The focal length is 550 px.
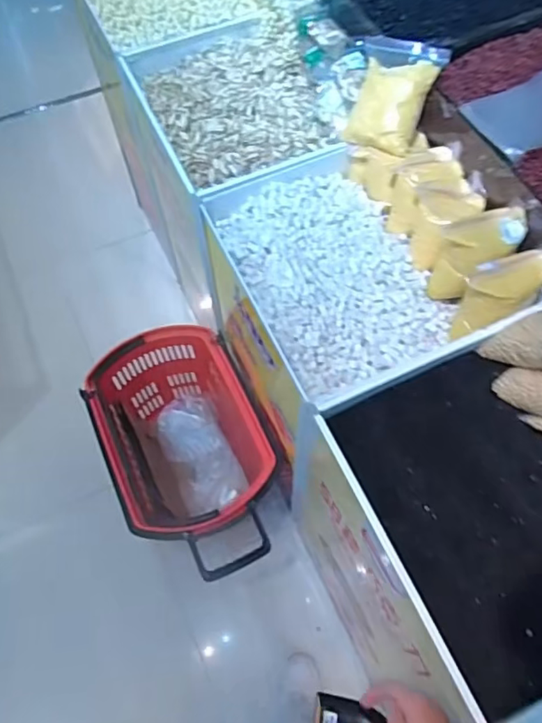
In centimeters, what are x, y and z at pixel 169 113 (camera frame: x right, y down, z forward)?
(-18.9, -46.4, 102.9)

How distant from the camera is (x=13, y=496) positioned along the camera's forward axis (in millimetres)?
1531

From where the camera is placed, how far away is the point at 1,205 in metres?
1.86

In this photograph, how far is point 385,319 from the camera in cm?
85.1

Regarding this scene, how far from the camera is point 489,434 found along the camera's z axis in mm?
761

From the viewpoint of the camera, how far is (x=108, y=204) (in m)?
1.82

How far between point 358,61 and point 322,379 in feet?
1.87

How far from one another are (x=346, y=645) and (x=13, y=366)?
3.919 ft

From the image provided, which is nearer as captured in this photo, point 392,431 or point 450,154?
point 392,431

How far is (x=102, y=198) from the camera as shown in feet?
6.02

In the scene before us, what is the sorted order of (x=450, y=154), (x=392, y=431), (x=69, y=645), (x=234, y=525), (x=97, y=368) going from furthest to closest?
(x=69, y=645)
(x=97, y=368)
(x=234, y=525)
(x=450, y=154)
(x=392, y=431)

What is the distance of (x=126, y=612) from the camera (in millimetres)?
1454

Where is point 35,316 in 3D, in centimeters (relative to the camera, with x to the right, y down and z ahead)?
(-72.0, -13.8, 168.8)

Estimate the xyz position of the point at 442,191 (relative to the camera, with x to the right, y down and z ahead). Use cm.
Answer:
(26.9, -26.7, 86.5)

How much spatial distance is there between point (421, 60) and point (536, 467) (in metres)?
0.65

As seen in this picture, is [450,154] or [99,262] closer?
[450,154]

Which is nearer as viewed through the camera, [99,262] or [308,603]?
[308,603]

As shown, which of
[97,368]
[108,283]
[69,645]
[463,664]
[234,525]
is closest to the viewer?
[463,664]

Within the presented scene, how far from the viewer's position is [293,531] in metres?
1.37

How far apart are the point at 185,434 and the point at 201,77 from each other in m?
0.87

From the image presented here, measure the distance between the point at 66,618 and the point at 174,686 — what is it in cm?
34.5

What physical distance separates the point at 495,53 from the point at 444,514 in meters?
0.77

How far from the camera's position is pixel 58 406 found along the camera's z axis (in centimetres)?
162.9
